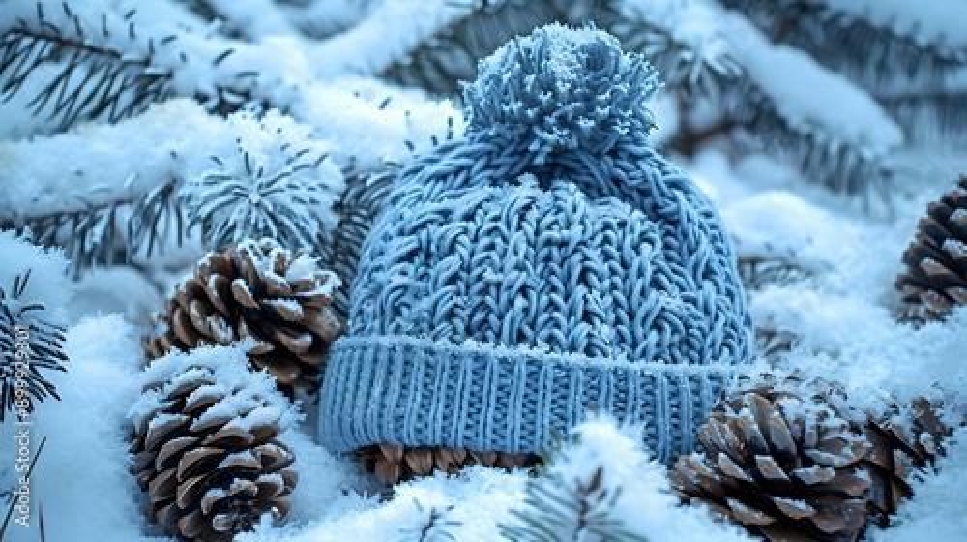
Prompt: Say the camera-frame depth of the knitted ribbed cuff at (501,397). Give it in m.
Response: Maybe 0.730 metres.

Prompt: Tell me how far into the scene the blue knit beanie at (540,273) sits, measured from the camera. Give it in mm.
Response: About 736 millimetres.

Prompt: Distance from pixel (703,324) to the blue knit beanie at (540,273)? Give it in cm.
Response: approx 8.8 centimetres

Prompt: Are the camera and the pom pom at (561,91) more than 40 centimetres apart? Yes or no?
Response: Yes

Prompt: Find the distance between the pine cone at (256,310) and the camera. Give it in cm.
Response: Looks like 81.0 centimetres.

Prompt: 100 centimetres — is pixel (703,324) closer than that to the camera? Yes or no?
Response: Yes

